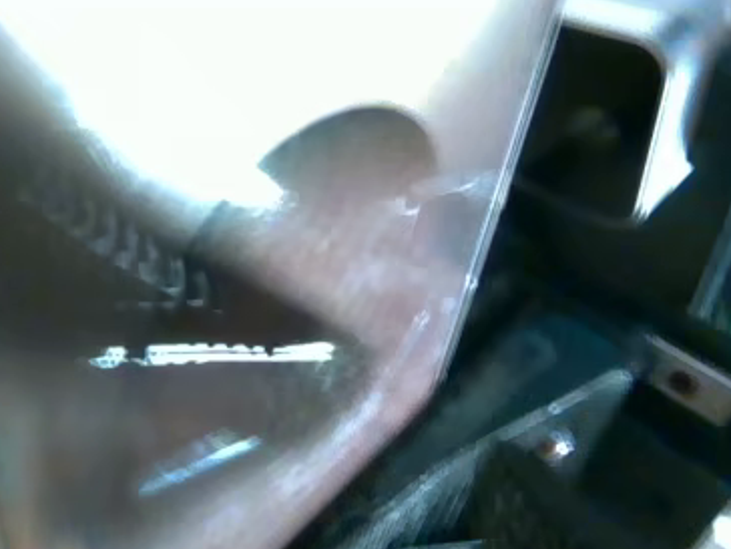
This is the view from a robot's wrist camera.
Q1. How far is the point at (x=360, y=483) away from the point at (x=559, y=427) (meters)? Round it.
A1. 0.04m

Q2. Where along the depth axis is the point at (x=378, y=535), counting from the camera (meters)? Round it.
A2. 0.11m

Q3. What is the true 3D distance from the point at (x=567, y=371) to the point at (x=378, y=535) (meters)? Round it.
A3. 0.05m

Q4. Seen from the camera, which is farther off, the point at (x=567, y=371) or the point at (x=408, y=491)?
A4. the point at (x=567, y=371)

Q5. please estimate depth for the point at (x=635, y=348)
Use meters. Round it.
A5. 0.15m

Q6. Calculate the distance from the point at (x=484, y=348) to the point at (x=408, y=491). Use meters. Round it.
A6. 0.04m

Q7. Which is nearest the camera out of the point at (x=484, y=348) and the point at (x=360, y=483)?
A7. the point at (x=360, y=483)

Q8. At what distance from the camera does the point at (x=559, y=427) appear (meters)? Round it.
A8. 0.13m

